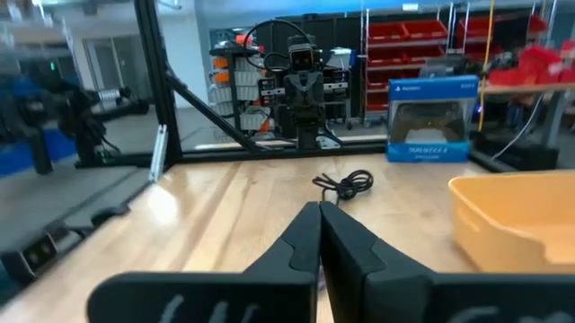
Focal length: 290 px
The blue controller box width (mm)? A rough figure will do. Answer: 169 millimeters
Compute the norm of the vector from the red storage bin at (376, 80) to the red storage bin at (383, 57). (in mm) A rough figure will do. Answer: 317 millimeters
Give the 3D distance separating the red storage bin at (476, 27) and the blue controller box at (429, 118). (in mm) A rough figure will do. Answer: 4592 millimeters
